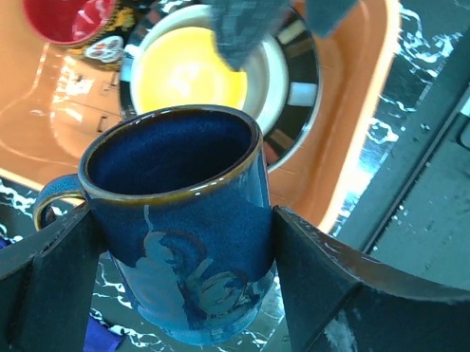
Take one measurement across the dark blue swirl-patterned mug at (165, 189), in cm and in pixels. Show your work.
Physical size ≈ 8.5 cm
Endpoints: (101, 136), (272, 280)
Apparent size = √((272 - 101)² + (280 - 136)²) = 224 px
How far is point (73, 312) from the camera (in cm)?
10.3
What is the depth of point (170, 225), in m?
0.104
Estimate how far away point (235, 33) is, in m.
0.127
